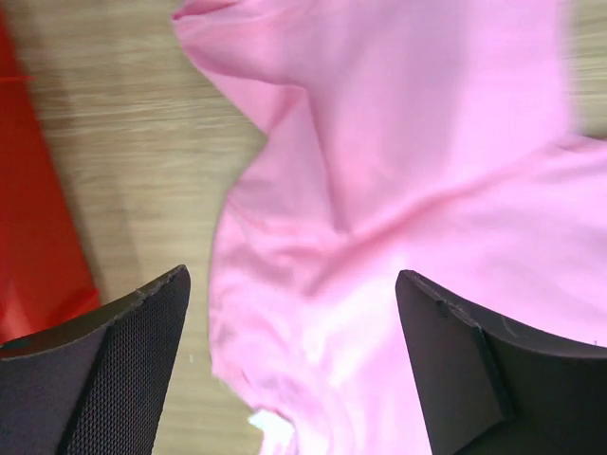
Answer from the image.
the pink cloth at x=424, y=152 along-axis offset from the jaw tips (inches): 3
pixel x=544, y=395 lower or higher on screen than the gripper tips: lower
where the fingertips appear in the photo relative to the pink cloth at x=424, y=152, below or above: below
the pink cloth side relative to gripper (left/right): right
